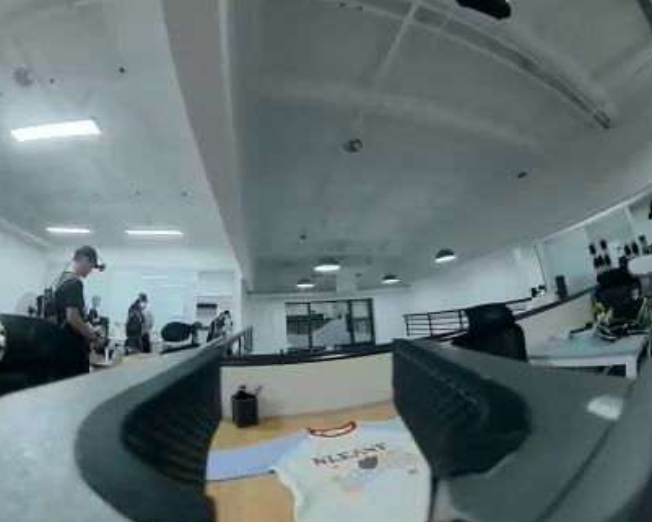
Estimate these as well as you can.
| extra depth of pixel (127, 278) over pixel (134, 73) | 284 centimetres |
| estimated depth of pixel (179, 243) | 514 centimetres |
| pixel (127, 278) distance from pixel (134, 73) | 446 centimetres |
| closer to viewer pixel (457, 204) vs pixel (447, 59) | pixel (447, 59) |
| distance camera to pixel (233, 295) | 557 centimetres |
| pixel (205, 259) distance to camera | 532 centimetres |
